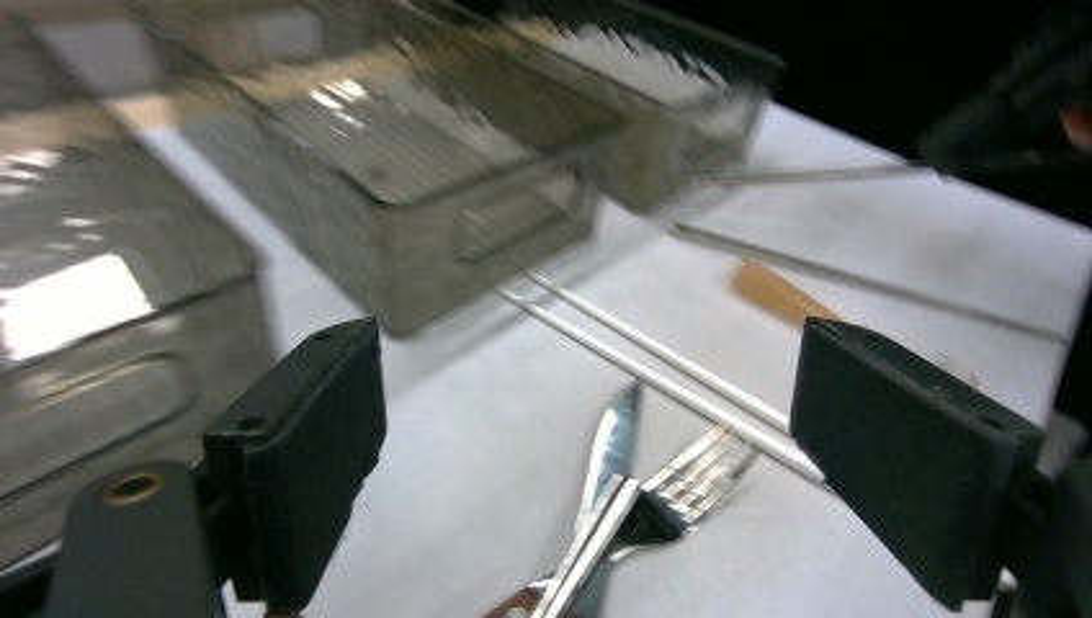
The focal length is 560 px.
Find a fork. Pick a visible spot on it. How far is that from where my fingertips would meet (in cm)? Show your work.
Where the fingertips would meet: at (592, 346), depth ≈ 11.4 cm
Fork: at (647, 518), depth ≈ 21.5 cm
Ahead = object depth - fingertip depth = 21.5 - 11.4 = 10.1 cm
Right of the fingertips ≈ 3.0 cm
Down from the fingertips ≈ 7.3 cm
Straight-line distance = √(ahead² + right² + down²) = √(10.1² + 3.0² + 7.3²) = 12.8 cm
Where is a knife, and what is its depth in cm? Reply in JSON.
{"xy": [616, 433], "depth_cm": 23.6}
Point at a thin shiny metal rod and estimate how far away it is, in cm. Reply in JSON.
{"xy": [730, 392], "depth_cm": 26.6}
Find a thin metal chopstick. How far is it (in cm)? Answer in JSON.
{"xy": [688, 233], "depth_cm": 36.4}
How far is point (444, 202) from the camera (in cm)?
22.7
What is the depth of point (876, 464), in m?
0.079
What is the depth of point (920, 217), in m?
0.422
